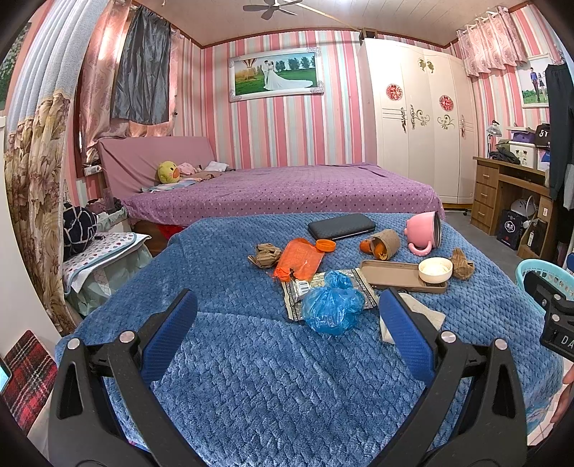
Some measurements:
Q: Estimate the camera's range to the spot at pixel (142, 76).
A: 131.3cm
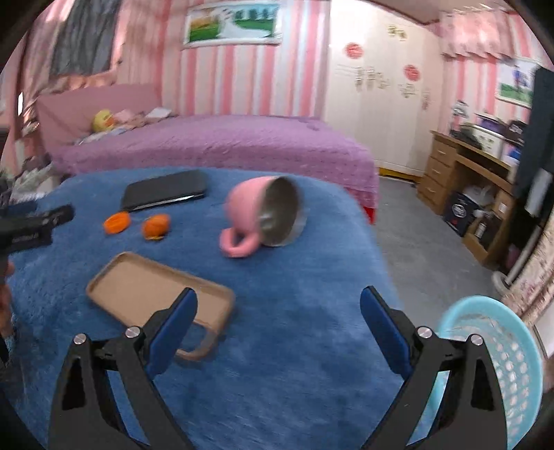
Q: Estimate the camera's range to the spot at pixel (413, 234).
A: 126.2cm
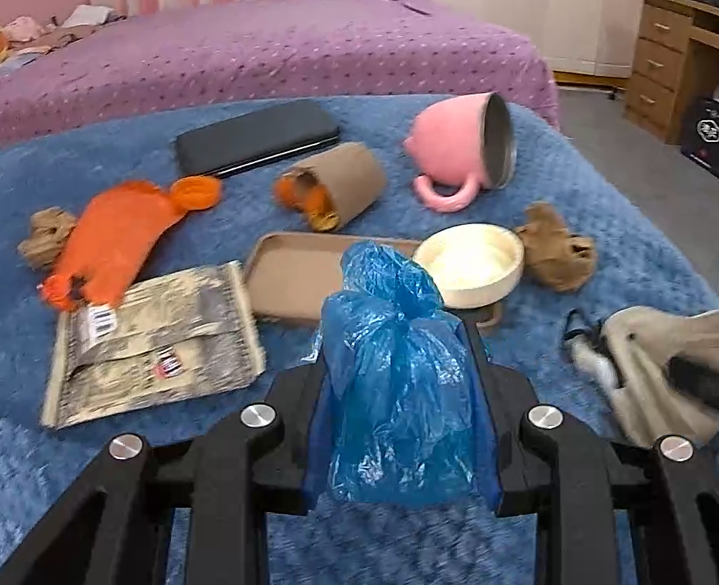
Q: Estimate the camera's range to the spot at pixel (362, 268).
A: 13.3cm
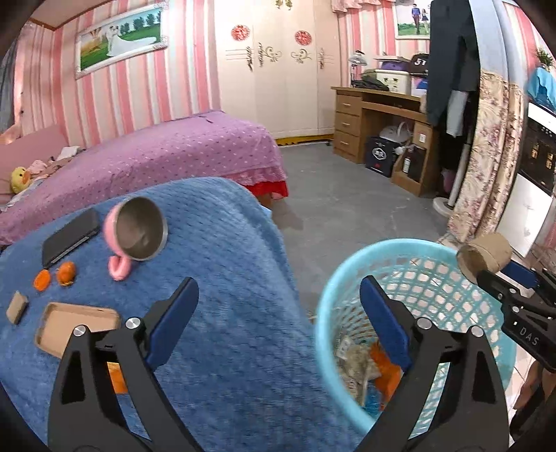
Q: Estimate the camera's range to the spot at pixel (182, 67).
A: 196.6cm
